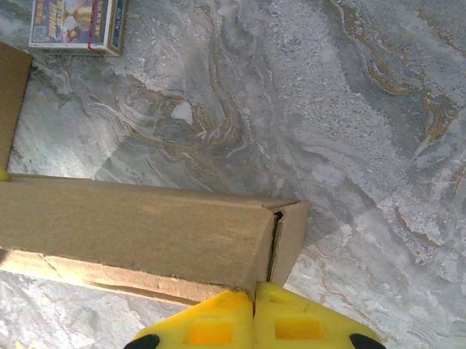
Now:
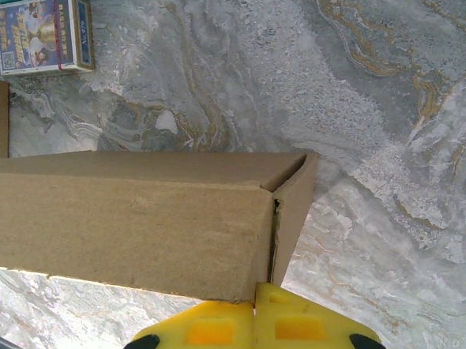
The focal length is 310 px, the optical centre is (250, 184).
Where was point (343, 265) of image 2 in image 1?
[338, 273]
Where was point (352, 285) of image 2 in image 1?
[345, 294]
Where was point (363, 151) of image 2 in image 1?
[370, 162]
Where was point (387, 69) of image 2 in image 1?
[400, 88]
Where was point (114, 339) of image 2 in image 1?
[87, 329]
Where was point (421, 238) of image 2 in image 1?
[418, 252]
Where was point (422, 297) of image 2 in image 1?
[414, 313]
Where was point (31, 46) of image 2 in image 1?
[64, 24]
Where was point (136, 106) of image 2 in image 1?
[155, 94]
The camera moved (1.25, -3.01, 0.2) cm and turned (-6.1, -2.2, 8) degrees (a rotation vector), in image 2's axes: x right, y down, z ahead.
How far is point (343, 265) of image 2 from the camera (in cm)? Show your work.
Same point in image 1: (338, 273)
Lens distortion: small
With the camera's turn undone = (338, 273) rotated by (6.1, 2.2, -8) degrees = (358, 226)
Parallax in y = 226 − 265 = -39 px
Pixels from centre = 226 − 184 = 42 px
Depth = (focal length × move down − pixels from centre × move ahead) ÷ parallax = (310 × (-3.01) − 42 × 0.2) ÷ (-39) = (-933.1 − 8.4) ÷ (-39) = -941.5 ÷ (-39) = 24.1 cm
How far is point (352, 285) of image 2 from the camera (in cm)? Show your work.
Same point in image 1: (345, 294)
Lens distortion: small
With the camera's turn undone = (345, 294) rotated by (6.1, 2.2, -8) degrees = (367, 245)
Parallax in y = 245 − 285 = -40 px
Pixels from centre = 245 − 184 = 61 px
Depth = (focal length × move down − pixels from centre × move ahead) ÷ parallax = (310 × (-3.01) − 61 × 0.2) ÷ (-40) = (-933.1 − 12.2) ÷ (-40) = -945.3 ÷ (-40) = 23.6 cm
